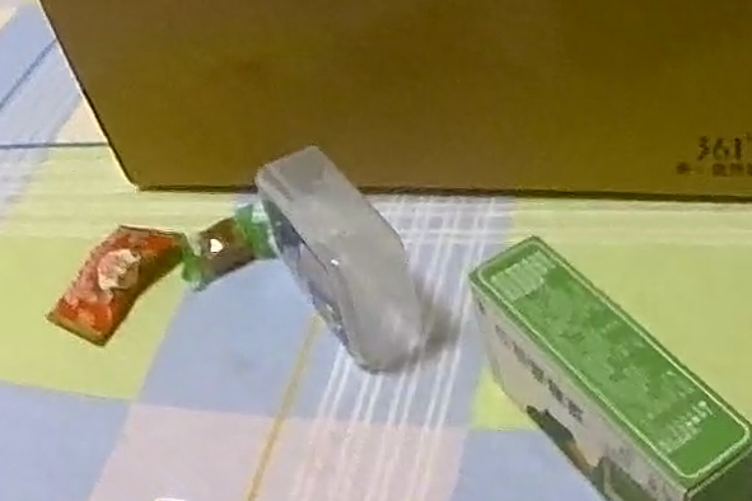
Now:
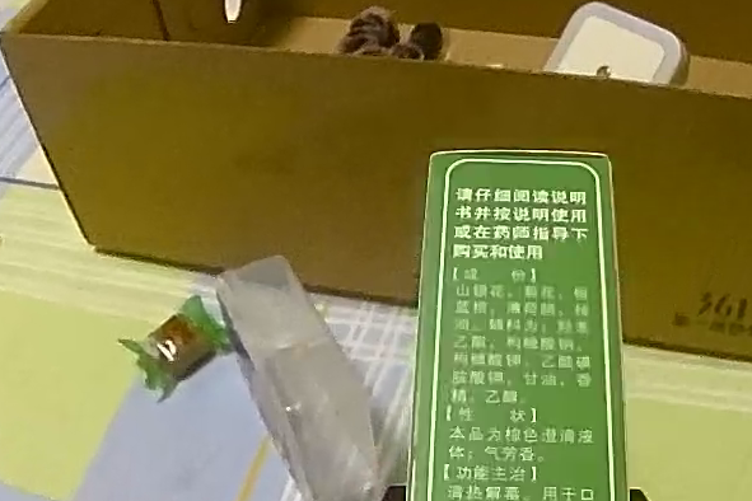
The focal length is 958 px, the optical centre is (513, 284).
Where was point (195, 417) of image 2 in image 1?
[247, 310]
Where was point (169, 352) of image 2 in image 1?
[216, 249]
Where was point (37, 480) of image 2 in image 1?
[102, 387]
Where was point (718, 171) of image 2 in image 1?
[696, 14]
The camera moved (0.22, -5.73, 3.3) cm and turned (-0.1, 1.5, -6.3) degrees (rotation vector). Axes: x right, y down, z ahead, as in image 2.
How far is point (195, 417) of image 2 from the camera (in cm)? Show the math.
Match in image 1: (247, 310)
Lens distortion: too large to triangulate
Depth ≈ 37.8 cm
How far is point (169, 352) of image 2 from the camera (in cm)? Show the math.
Match in image 1: (216, 249)
Lens distortion: too large to triangulate
Depth ≈ 38.6 cm
